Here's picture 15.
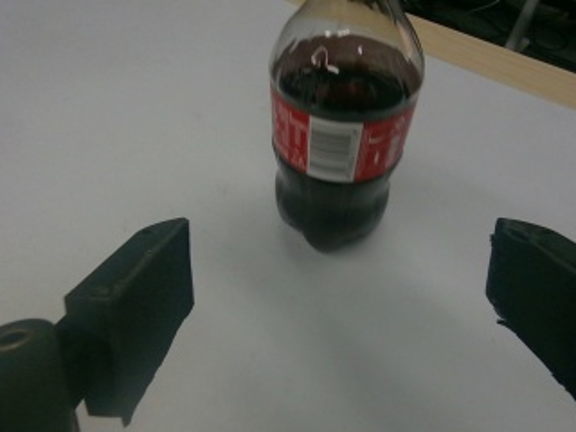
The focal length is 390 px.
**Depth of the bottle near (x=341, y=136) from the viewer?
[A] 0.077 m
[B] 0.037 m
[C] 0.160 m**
[C]

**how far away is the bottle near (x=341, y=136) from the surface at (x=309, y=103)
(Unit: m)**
0.019 m

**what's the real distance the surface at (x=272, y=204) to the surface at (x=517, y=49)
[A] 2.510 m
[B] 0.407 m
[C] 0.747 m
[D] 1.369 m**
[D]

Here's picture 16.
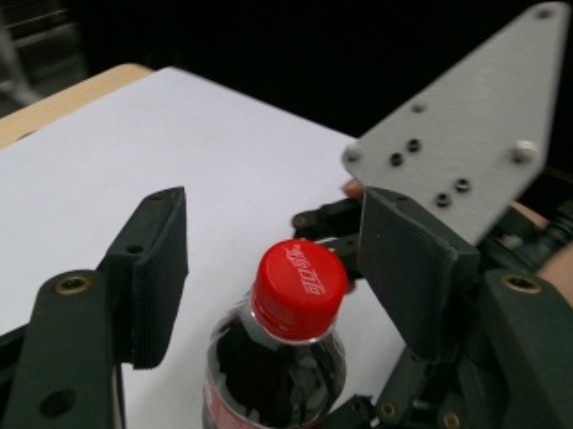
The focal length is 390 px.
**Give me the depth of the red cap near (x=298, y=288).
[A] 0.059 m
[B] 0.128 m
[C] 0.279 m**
[B]

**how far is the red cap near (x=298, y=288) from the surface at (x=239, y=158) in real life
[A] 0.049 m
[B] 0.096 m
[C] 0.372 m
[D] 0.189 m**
[C]

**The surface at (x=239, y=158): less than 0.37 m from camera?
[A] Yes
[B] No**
[B]

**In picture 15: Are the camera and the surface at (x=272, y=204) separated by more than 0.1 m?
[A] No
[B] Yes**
[B]

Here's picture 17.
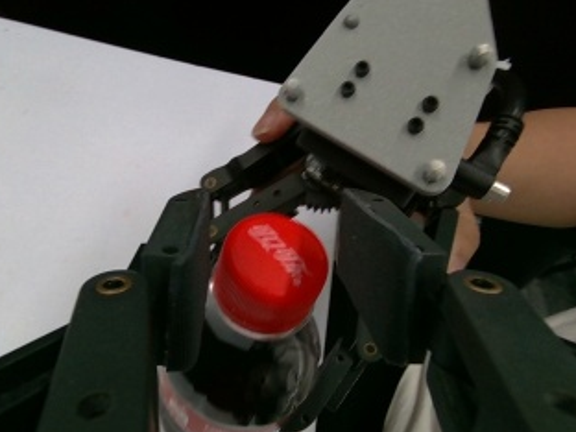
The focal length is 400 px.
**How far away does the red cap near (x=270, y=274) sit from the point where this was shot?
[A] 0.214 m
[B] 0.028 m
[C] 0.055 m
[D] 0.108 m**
[D]

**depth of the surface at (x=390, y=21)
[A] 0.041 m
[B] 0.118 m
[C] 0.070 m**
[B]

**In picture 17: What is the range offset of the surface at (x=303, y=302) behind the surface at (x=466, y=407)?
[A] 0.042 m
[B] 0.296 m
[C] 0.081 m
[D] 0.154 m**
[A]

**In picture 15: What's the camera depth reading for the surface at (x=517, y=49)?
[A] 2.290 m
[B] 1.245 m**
[B]

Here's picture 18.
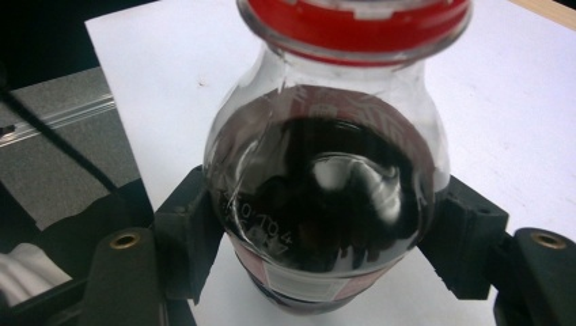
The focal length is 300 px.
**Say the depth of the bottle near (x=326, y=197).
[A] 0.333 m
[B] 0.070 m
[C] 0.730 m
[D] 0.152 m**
[B]

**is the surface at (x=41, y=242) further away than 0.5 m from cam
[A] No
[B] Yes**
[A]

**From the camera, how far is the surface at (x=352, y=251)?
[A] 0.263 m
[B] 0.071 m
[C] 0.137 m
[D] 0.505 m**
[B]

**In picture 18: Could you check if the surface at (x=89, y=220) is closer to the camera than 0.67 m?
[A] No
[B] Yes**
[B]

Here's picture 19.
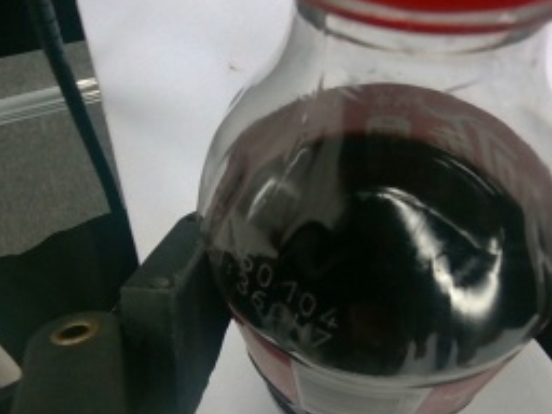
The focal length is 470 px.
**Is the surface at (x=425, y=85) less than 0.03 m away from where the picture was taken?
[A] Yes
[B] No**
[B]

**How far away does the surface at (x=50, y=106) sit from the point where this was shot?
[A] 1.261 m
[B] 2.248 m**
[A]

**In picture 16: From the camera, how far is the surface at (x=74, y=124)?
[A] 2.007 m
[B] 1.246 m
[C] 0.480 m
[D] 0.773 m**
[C]

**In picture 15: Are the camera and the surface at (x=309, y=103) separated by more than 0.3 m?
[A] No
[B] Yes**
[A]

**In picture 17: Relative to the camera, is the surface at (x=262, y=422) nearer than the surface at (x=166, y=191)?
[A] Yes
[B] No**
[A]

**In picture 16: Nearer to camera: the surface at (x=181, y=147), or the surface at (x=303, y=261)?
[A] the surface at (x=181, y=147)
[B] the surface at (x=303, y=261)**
[B]

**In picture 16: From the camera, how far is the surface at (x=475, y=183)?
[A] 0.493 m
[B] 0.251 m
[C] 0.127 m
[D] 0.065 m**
[C]

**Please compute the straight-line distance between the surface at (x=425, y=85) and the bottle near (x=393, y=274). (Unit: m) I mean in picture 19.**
0.027 m

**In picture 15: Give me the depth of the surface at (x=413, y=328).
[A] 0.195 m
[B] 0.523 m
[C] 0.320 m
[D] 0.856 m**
[A]

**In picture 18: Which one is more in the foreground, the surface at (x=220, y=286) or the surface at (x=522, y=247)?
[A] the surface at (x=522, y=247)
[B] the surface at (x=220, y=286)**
[A]

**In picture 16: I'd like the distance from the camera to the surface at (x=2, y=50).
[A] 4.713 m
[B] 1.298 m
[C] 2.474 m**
[B]

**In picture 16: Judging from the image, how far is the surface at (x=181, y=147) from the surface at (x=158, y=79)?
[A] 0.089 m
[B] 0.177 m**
[B]

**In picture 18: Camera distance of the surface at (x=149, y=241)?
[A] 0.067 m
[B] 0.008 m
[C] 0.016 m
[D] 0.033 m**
[A]

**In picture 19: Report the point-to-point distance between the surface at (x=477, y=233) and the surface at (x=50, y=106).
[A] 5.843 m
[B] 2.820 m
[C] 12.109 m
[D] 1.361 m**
[D]

